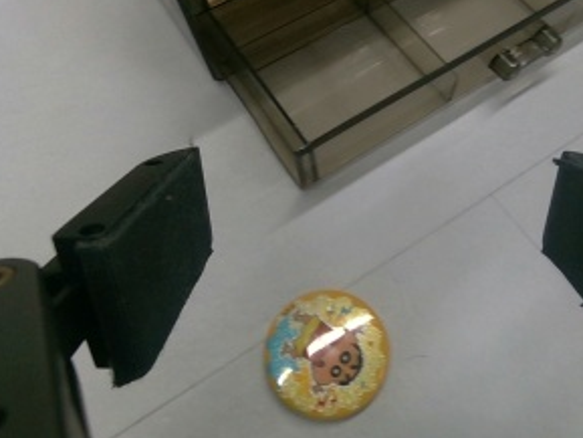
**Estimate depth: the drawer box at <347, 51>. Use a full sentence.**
From the viewpoint of this photo, the drawer box at <347, 51> is 21.3 centimetres away.

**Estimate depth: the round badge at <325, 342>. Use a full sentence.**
From the viewpoint of this photo, the round badge at <325, 342> is 15.4 centimetres away.

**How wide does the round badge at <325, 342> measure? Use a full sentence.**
The real-world width of the round badge at <325, 342> is close to 4.3 centimetres.

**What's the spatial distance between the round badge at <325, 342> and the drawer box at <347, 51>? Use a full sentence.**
The segment joining the round badge at <325, 342> and the drawer box at <347, 51> has a length of 13.8 centimetres.

